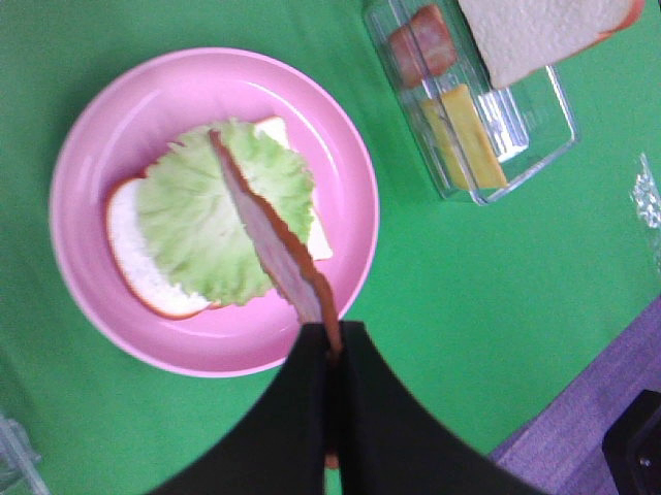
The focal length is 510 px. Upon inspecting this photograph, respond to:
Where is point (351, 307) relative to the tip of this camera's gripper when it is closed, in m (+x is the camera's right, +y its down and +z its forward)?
(0.018, 0.033, 0.277)

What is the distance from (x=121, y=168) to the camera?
0.314m

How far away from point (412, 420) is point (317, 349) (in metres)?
0.029

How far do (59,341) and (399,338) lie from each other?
24.6cm

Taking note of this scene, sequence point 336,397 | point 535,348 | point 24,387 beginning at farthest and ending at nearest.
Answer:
1. point 535,348
2. point 24,387
3. point 336,397

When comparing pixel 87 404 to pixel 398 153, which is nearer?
pixel 87 404

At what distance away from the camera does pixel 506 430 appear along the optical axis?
471mm

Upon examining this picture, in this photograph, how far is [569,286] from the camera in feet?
1.688

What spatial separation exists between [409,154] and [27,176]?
0.906 feet

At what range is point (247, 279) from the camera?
33.0 centimetres

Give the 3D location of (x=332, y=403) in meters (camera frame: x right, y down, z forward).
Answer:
(0.001, 0.037, 0.105)

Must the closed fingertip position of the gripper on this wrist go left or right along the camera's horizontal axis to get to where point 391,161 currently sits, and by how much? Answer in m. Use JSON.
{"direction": "right", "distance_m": 0.052}

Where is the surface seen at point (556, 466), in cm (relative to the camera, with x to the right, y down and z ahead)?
(70.6, 75.1, 159.7)

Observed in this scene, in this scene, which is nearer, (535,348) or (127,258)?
(127,258)

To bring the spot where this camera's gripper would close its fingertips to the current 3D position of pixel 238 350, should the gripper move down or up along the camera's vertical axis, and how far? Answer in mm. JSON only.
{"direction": "down", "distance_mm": 50}

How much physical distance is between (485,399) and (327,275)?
0.667 ft

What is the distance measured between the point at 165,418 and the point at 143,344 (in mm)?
64

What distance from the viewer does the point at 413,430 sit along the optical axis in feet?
0.243

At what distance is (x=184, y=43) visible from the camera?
345 millimetres

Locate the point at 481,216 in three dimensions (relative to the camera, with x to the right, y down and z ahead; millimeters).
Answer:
(139, -8, 463)

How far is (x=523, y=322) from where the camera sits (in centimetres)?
48.4

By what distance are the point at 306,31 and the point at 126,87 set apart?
0.148 m

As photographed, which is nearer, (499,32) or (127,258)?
(127,258)

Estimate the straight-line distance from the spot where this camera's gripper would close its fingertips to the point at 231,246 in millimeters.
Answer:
214

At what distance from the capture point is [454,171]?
1.328 ft

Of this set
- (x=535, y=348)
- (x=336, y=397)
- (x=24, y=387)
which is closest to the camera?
(x=336, y=397)

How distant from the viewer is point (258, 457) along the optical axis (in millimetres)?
67
